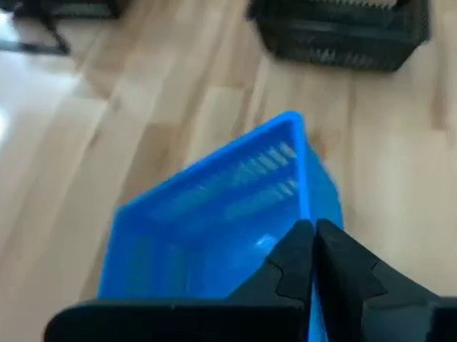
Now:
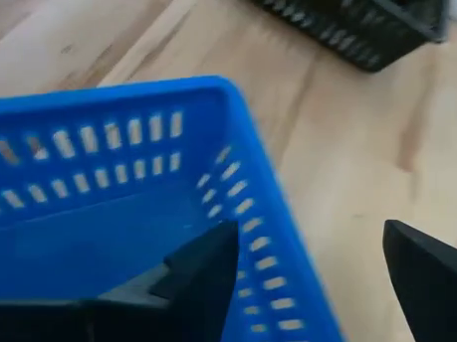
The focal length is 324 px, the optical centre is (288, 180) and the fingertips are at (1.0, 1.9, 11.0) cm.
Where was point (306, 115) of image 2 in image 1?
[358, 121]
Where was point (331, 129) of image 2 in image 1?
[378, 123]
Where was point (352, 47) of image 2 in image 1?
[372, 62]
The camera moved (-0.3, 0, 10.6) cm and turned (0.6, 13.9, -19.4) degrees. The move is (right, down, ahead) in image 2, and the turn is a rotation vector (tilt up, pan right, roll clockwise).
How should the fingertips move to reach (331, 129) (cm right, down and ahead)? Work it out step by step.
Same point in image 1: (378, 123)
Lens distortion: small, but there's too little parallax to triangulate reliably
Estimated depth ≈ 19.7 cm
Right of the camera = (x - centre x) × depth / focal length = (331 - 288) × 19.7 / 324 = 2.6 cm
Down from the camera = (y - centre y) × depth / focal length = (129 - 180) × 19.7 / 324 = -3.1 cm
Offset = (right, down, depth) - fingertips = (2.6, -3.1, 19.7) - (1.0, 1.9, 11.0) = (1.6, -5.0, 8.7) cm
Between the fingers? no
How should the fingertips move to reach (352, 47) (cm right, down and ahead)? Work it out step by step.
Same point in image 1: (372, 62)
Lens distortion: small
Without the rotation = (372, 62) rotated by (-0.6, -13.9, 19.4) degrees = (325, 91)
Parallax in y = 91 - 47 = 44 px
Pixels from centre = 91 - 180 = -89 px
Depth = (focal length × move down - pixels from centre × move ahead) / parallax = (324 × 0 - (-89) × 10.6) / 44 = (0 - (-943.4)) / 44 = 943.4 / 44 = 21.4 cm
Right of the camera = (x - centre x) × depth / focal length = (352 - 288) × 21.4 / 324 = 4.2 cm
Down from the camera = (y - centre y) × depth / focal length = (47 - 180) × 21.4 / 324 = -8.8 cm
Offset = (right, down, depth) - fingertips = (4.2, -8.8, 21.4) - (1.0, 1.9, 11.0) = (3.2, -10.7, 10.4) cm
Between the fingers? no
